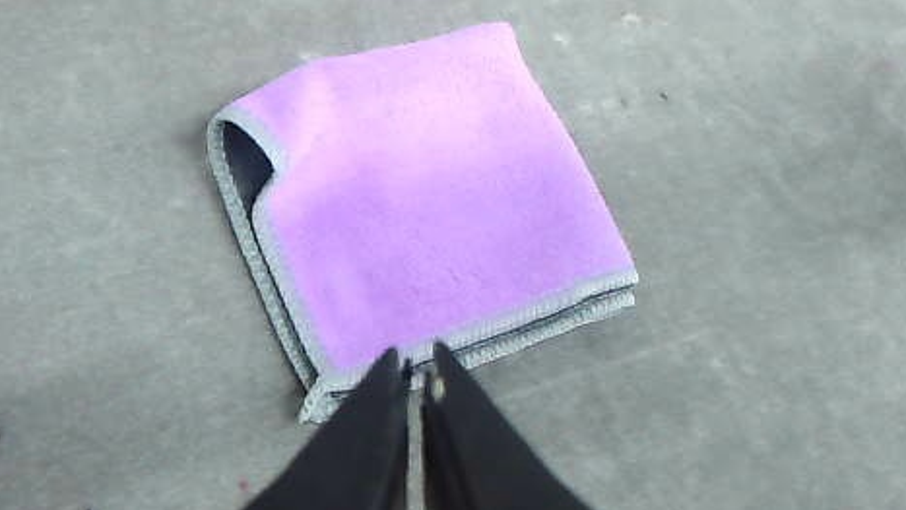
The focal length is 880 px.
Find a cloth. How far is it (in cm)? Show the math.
Location: (412, 194)
Edges: (364, 53), (475, 363)
Size in the image = sqrt((475 - 364)^2 + (363 - 53)^2) = 329 px
True size ≈ 12.3 cm
Depth = focal length * true size / size in the image = 880 * 12.3 / 329 = 32.9 cm
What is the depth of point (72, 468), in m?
0.257
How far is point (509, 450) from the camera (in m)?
0.096
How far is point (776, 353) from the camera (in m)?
0.361
